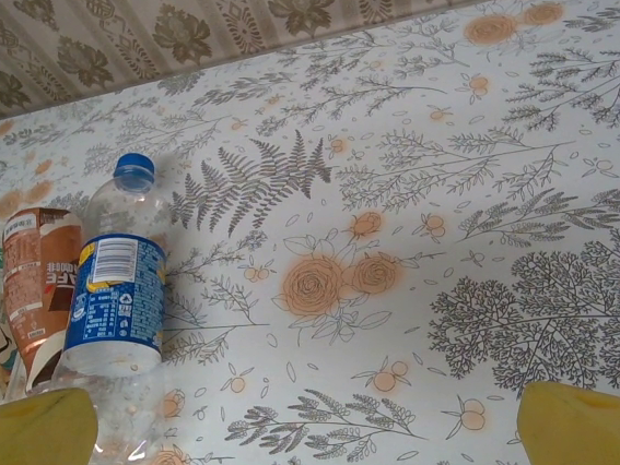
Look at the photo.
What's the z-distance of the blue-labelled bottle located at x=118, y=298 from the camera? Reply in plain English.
Close to 25.3cm.
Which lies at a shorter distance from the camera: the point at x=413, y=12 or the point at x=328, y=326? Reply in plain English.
It's the point at x=328, y=326.
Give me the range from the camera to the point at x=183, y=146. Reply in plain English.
It's 40.3cm away.
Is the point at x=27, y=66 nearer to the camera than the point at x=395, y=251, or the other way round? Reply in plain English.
The point at x=395, y=251 is closer to the camera.
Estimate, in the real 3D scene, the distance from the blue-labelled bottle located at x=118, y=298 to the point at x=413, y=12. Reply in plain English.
38.6cm or so.
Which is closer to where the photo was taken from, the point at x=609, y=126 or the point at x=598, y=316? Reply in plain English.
The point at x=598, y=316 sits closer.
